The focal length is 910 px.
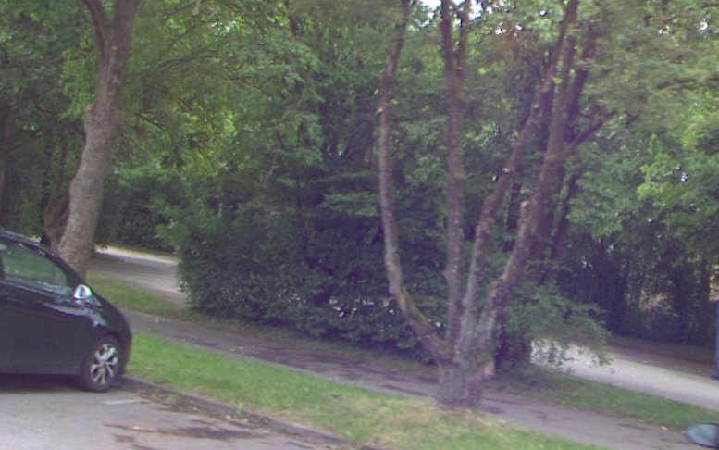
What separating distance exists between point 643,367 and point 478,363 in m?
15.3

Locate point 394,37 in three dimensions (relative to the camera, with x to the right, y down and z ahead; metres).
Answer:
(0.37, -1.78, 9.17)

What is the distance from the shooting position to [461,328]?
33.0 feet

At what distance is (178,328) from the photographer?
1809cm

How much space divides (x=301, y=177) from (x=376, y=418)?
8.08 m

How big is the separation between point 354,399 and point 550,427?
276cm

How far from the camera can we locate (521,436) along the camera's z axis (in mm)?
9431

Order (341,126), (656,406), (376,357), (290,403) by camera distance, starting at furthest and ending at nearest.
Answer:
1. (341,126)
2. (376,357)
3. (656,406)
4. (290,403)

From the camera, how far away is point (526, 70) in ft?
54.0

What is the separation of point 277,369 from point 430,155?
6102 mm

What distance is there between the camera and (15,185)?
102 ft

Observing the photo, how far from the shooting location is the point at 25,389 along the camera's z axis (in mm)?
9536

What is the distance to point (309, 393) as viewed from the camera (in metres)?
10.6

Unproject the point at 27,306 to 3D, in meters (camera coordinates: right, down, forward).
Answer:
(-3.04, 0.74, 8.99)

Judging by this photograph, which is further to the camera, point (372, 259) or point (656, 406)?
point (372, 259)

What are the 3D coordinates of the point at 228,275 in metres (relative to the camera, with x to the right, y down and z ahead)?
(-2.56, 0.98, 18.82)

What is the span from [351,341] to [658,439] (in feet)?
23.8

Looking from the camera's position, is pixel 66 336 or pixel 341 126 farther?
pixel 341 126

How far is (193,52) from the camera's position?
22.3 metres

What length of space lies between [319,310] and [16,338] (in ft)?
30.1

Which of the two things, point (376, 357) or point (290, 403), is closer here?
point (290, 403)

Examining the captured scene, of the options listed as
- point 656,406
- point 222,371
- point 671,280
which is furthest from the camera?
point 671,280

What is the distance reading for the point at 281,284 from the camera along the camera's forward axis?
1812 cm
